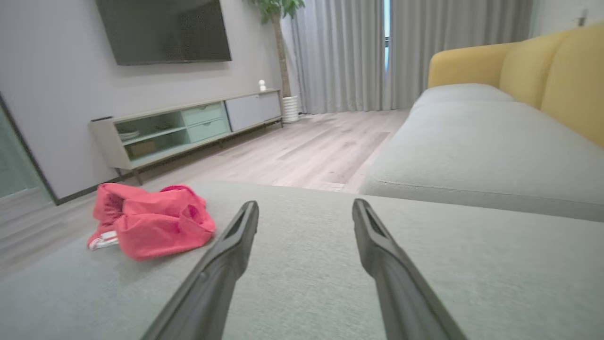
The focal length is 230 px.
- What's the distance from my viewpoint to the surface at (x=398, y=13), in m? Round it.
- approximately 2.8 meters
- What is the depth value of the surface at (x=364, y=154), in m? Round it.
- approximately 1.7 meters
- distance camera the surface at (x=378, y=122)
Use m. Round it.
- approximately 2.7 meters
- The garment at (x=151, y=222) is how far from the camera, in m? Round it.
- approximately 0.3 meters
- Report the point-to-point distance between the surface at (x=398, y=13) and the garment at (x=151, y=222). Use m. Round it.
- approximately 3.7 meters
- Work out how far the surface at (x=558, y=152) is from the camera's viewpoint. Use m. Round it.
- approximately 0.5 meters
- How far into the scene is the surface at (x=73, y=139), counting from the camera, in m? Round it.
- approximately 1.6 meters
